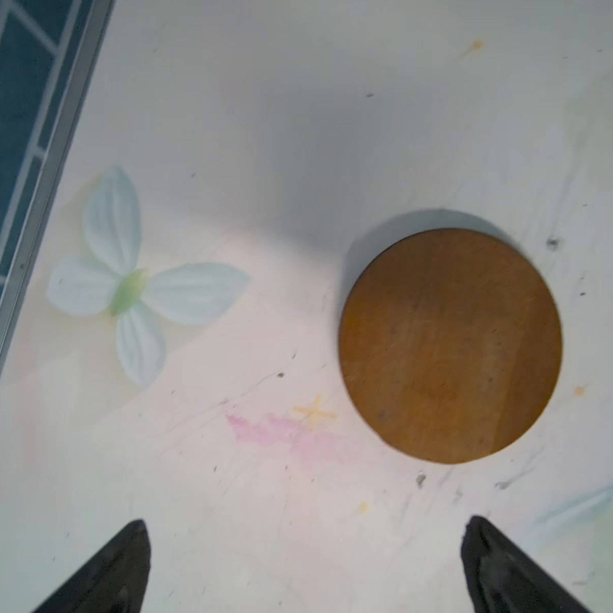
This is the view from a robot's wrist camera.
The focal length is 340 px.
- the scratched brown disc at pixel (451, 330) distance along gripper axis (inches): 3.8
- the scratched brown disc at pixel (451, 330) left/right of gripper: right
